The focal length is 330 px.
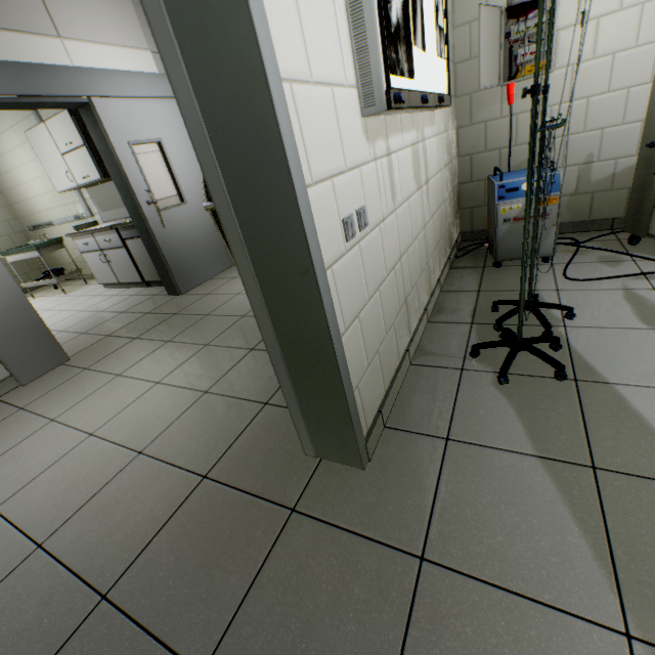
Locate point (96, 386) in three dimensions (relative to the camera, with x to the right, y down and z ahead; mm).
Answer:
(-1791, 457, 2541)

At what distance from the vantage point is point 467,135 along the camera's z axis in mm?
3127

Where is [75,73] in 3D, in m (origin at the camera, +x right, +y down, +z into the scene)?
(-2.34, -2.35, 3.03)

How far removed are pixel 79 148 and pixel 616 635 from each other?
6.00 m

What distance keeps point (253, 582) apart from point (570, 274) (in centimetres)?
276

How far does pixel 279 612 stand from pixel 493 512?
763 mm

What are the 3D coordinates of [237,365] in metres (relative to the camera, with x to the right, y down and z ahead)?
(-0.64, 0.27, 2.34)

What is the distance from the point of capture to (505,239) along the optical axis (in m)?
2.60

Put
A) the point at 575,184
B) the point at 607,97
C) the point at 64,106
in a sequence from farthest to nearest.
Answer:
the point at 64,106
the point at 575,184
the point at 607,97

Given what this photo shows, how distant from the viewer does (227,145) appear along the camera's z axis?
878mm

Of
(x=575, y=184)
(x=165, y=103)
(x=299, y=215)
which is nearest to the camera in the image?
(x=299, y=215)

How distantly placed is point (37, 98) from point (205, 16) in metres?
3.36

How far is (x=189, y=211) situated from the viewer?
4.20m

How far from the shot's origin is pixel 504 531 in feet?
3.49

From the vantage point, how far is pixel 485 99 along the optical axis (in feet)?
9.63

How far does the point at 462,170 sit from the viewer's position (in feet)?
10.8

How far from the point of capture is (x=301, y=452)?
5.01ft

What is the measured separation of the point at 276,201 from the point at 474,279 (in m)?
2.28

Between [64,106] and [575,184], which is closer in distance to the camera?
[575,184]

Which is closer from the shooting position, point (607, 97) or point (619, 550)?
point (619, 550)

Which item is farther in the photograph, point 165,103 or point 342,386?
point 165,103

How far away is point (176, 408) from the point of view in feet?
6.73

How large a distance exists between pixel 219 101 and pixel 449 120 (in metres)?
2.70
